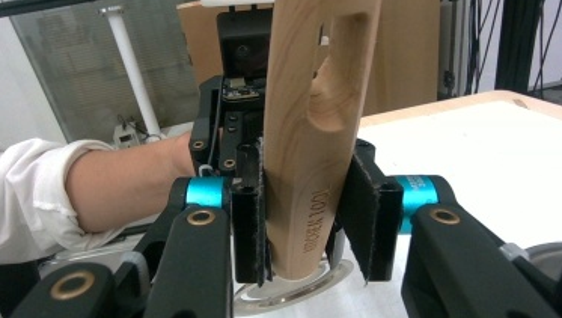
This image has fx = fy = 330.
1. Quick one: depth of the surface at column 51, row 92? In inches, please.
Approximately 88.1 in
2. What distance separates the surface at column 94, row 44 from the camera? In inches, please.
Approximately 85.8 in
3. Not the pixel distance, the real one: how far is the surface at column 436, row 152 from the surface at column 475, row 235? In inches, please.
Approximately 16.6 in
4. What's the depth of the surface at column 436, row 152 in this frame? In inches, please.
Approximately 17.7 in
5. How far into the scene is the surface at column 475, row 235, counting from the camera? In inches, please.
Approximately 2.6 in
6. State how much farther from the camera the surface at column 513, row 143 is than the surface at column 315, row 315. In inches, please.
Approximately 7.3 in
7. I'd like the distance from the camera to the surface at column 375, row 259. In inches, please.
Approximately 3.2 in
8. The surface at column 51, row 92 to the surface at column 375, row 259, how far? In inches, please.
Approximately 108.6 in
